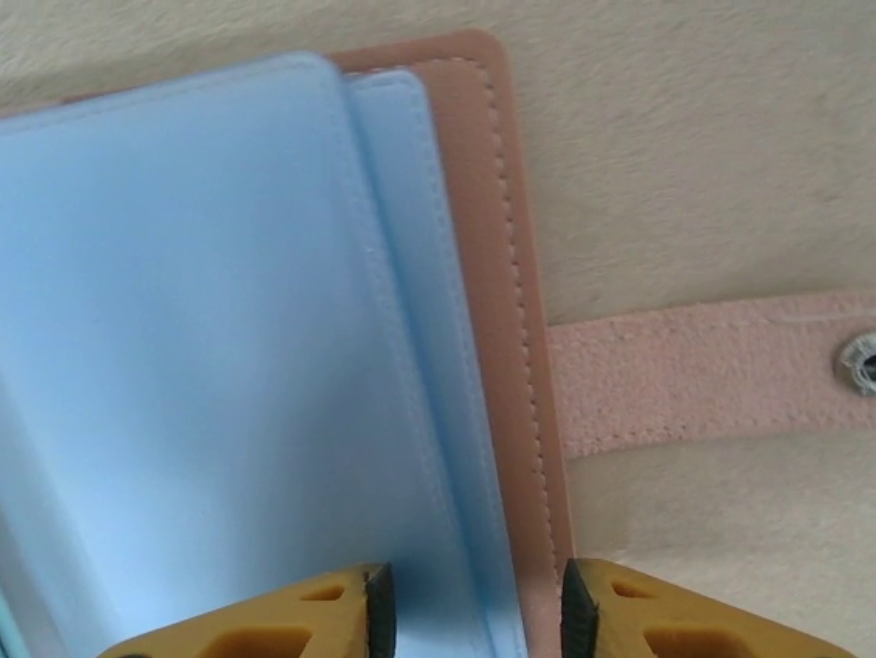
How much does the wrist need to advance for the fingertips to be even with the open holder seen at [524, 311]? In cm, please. 1.7 cm
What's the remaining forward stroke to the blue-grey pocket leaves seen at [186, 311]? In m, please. 0.012 m
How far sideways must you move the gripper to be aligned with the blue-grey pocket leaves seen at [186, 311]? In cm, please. left 4.2 cm
